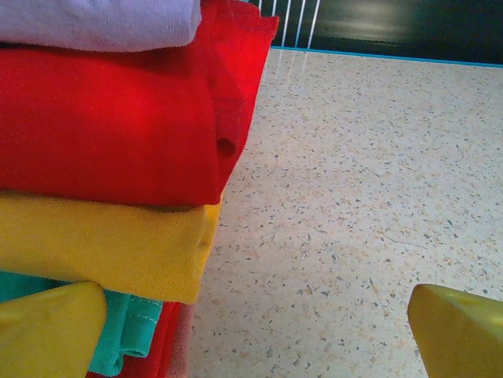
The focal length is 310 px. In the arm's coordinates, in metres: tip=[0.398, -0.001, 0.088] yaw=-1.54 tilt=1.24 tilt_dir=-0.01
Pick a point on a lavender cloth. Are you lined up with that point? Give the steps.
Lavender cloth: at (91, 25)
Where the gripper would land, going straight down: (238, 367)
Offset right in the picture ≈ -0.051 m
Offset up in the picture ≈ 0.046 m
Picture right, in the arm's axes = (cos(yaw), sin(yaw)) = (cos(-1.54), sin(-1.54)) = (0.031, -1.000)
Picture up, in the arm's axes = (-sin(yaw), cos(yaw)) = (1.000, 0.031)
Move = offset right × picture right + offset up × picture up = -0.051 × (0.031, -1.000) + 0.046 × (1.000, 0.031) = (0.044, 0.052) m
New position = tip + move = (0.398, -0.001) + (0.044, 0.052) = (0.442, 0.051) m
Length of the move = √(0.044² + 0.052²) = 0.068 m
Lined up (within 0.02 m)? 0.068 ≥ 0.02, so no
